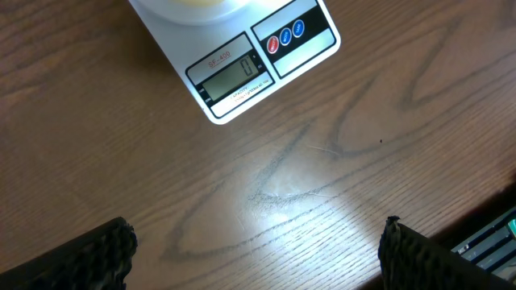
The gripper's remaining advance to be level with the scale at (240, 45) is 19 cm.
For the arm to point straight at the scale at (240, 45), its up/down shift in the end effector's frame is 5 cm up.
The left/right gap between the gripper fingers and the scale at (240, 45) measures 2 cm left.
